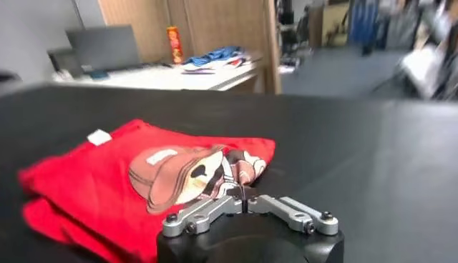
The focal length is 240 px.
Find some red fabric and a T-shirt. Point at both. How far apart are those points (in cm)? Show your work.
Red fabric: at (86, 211), depth ~ 22.6 cm
T-shirt: at (109, 188), depth ~ 24.2 cm
Difference in the image plane ~ 2.3 cm
Depth difference = 24.2 - 22.6 = 1.6 cm
Straight-line distance = sqrt(difference in the image plane**2 + depth difference**2) = sqrt(2.3**2 + 1.6**2) = 2.8 cm
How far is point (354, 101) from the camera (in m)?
0.466
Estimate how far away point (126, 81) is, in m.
1.109
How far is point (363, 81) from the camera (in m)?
3.209
